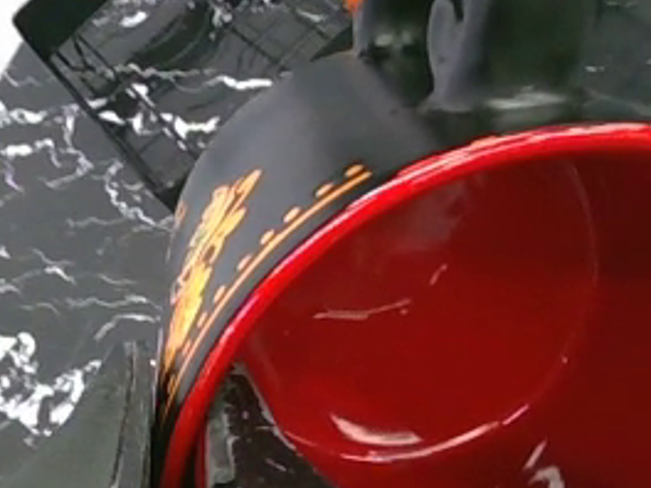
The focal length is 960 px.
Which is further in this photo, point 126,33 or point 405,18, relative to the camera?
point 126,33

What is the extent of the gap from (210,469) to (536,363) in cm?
10.9

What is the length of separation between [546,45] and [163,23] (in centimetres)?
67.5

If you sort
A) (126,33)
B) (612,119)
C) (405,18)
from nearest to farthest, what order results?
(612,119) < (405,18) < (126,33)

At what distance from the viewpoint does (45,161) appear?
732 mm

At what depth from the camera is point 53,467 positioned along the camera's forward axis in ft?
0.302

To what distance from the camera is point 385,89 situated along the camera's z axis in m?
0.137

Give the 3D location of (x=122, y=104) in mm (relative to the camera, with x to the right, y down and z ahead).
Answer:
(-157, -107, 725)

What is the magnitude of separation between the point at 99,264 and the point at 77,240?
3.6 centimetres

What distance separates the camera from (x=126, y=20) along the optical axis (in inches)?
30.72

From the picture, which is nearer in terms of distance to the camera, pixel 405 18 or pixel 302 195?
pixel 302 195

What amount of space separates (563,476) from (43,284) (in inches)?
20.79

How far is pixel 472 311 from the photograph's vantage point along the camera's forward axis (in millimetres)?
193

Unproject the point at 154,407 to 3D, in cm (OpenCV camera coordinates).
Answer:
(-2.3, 2.2, 12.5)

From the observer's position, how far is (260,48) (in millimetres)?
683

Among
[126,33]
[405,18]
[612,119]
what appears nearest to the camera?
[612,119]

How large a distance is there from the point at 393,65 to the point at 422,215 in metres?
0.050

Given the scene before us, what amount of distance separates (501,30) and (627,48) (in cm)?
45.4

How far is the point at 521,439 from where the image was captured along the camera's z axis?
0.636ft

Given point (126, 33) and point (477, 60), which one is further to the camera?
point (126, 33)

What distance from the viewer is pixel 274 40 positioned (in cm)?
68.1

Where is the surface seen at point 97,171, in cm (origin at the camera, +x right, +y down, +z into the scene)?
(-16.8, -5.4, 69.4)

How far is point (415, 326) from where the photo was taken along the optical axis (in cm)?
19.4
